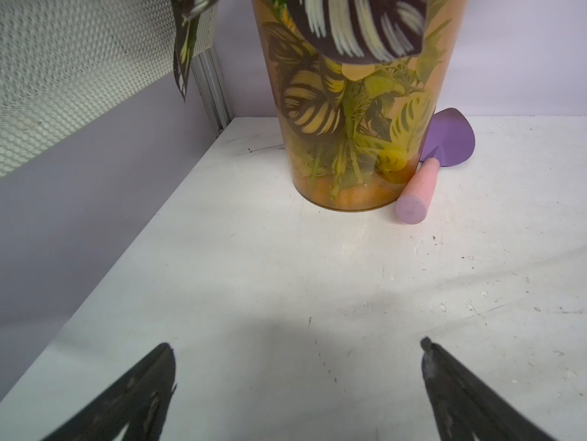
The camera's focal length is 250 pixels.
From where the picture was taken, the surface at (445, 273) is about 7.6 in away.
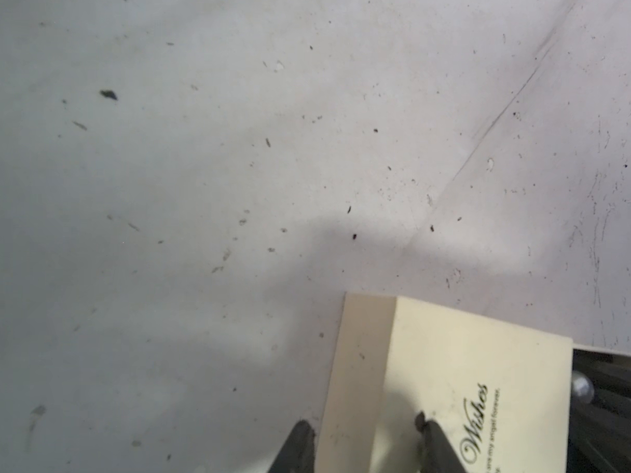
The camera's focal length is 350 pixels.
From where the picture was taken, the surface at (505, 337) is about 4.1 in away.
